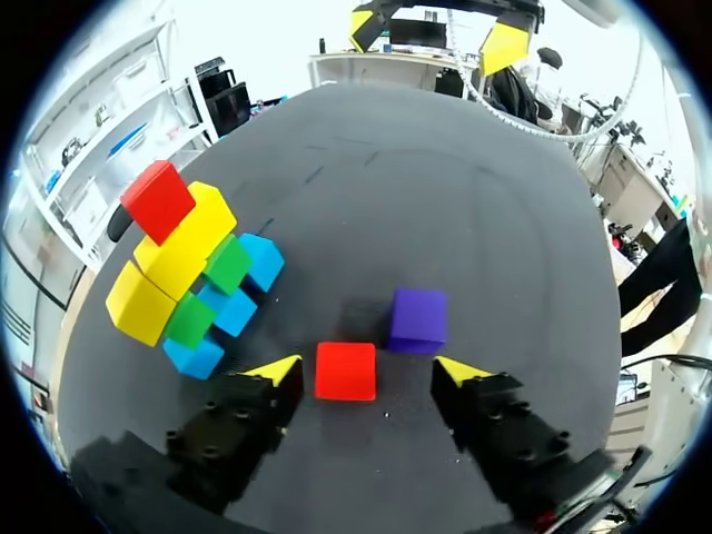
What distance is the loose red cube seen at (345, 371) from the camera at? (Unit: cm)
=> 11.0cm
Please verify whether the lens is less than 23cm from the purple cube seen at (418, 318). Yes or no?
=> yes
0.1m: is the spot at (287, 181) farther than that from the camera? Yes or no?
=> yes
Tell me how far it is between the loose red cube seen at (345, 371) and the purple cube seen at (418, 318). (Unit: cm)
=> 4.8cm
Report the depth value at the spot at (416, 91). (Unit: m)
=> 0.443m
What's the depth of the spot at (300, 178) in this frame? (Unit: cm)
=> 24.5cm
